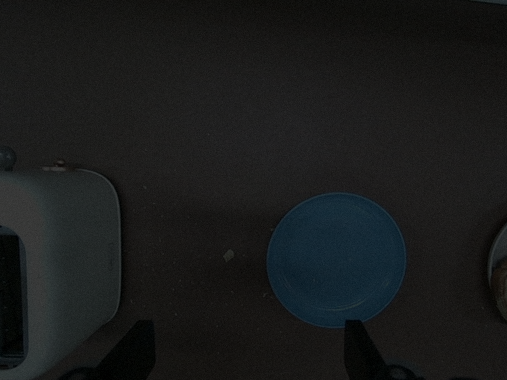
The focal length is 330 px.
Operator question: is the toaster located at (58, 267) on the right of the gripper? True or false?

False

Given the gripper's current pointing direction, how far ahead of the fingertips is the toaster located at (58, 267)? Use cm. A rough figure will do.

17 centimeters

